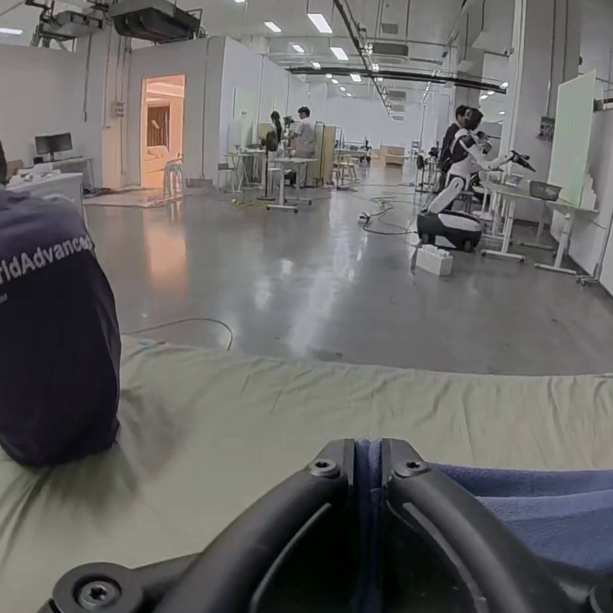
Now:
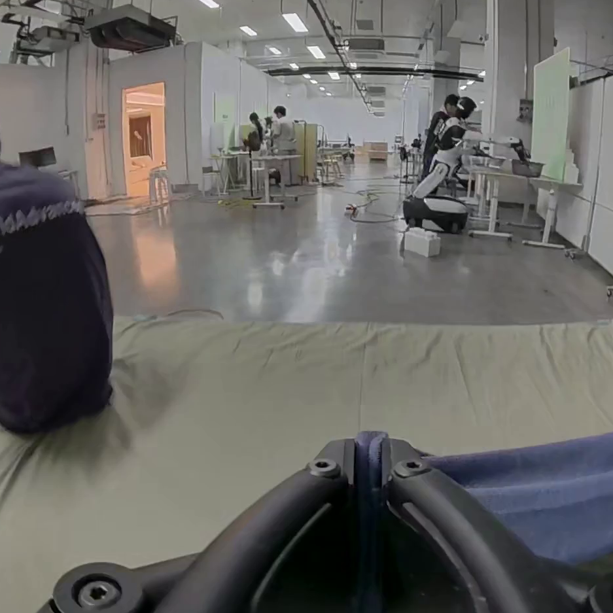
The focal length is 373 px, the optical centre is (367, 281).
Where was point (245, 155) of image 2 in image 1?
[262, 154]
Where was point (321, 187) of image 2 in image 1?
[335, 191]
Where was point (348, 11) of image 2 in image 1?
[373, 14]
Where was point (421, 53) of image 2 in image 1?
[444, 61]
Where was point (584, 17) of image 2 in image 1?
[611, 36]
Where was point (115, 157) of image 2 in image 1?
[131, 146]
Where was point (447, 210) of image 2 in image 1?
[461, 228]
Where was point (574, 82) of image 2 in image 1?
[597, 105]
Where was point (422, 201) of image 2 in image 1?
[437, 217]
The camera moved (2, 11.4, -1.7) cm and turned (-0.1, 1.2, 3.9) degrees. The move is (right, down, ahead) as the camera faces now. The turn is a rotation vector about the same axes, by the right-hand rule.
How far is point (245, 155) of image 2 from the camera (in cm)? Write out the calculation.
Match in image 1: (262, 154)
Lens distortion: too large to triangulate
Depth by eye ≈ 577.0 cm
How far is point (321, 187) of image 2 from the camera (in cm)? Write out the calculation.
Match in image 1: (335, 191)
Lens distortion: small
Without the rotation = (335, 191) rotated by (0.1, -1.2, -3.9) degrees = (321, 193)
Disparity in y = 193 - 187 = 6 px, too small to triangulate
Depth by eye ≈ 662.9 cm
